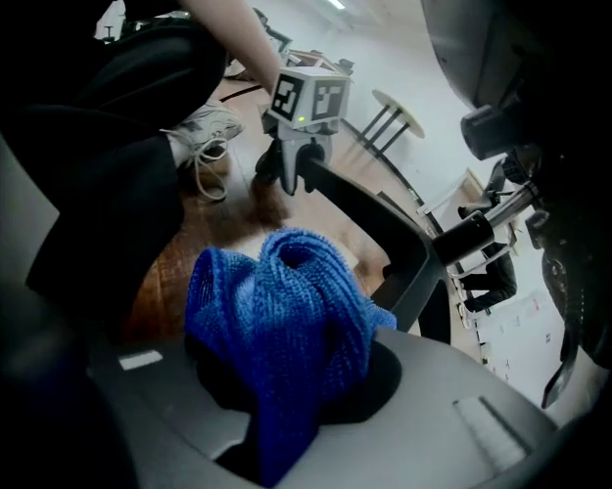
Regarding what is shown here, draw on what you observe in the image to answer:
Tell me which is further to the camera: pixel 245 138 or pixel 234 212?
pixel 245 138

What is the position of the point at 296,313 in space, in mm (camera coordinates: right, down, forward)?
(-4, 32, 65)

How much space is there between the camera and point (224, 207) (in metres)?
0.226

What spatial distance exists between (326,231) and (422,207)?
5.755ft

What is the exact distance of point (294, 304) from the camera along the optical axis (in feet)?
0.218

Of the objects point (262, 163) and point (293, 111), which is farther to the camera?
point (262, 163)

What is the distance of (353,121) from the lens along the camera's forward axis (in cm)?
216.5

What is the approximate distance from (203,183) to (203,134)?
9.1 centimetres

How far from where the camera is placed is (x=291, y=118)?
0.139 m

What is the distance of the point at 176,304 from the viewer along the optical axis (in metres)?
0.130

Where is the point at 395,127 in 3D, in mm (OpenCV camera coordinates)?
(1446, -1867, 1775)

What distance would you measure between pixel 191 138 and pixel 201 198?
106mm

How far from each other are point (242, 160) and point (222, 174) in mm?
83

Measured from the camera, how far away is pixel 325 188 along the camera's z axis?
0.234 meters

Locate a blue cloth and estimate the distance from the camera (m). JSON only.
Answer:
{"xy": [280, 316], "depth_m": 0.065}

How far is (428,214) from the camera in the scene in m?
1.892

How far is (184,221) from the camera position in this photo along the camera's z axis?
0.178 m
